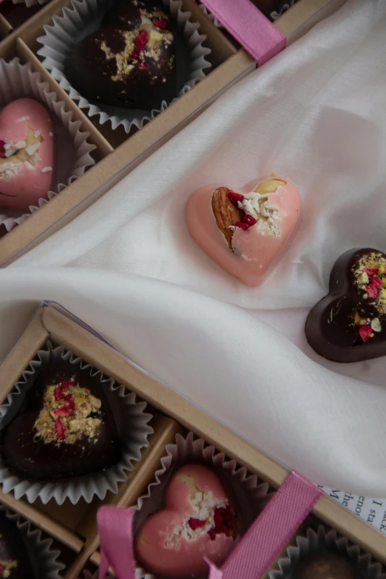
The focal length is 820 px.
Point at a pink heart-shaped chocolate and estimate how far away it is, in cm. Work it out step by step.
Pixel: (245, 225)
Opposite edges: (190, 233), (299, 217)
Span in the image = √((299 − 190)² + (233 − 217)²) = 110 px
True span ≈ 3.2 cm
Depth = focal length × true span / span in the image = 820 × 3.2 / 110 = 23.9 cm
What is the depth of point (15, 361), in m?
0.214
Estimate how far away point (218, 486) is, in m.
0.229
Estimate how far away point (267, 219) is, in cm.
23.4
